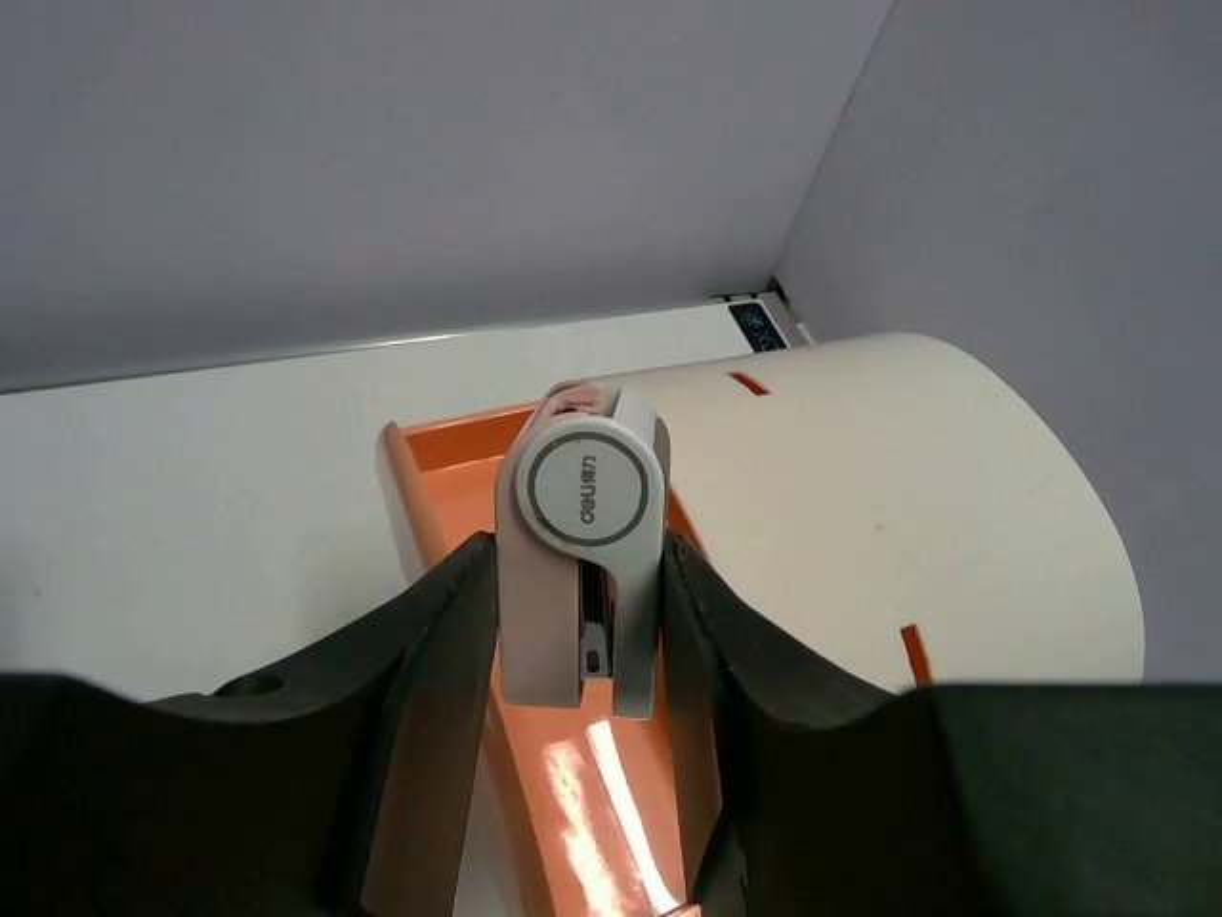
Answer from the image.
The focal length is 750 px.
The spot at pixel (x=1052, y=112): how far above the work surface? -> 10.2 in
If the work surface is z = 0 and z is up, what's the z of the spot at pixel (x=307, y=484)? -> 0.0 in
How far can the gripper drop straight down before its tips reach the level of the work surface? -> 12.0 in
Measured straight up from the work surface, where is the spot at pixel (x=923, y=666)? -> 9.3 in
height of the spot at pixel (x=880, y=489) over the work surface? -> 9.8 in
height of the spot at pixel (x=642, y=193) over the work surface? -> 3.5 in
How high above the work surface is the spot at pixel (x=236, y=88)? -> 7.0 in
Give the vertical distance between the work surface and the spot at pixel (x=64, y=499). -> 0.0 in
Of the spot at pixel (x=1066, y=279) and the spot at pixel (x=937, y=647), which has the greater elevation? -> the spot at pixel (x=937, y=647)
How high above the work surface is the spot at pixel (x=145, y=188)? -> 4.5 in
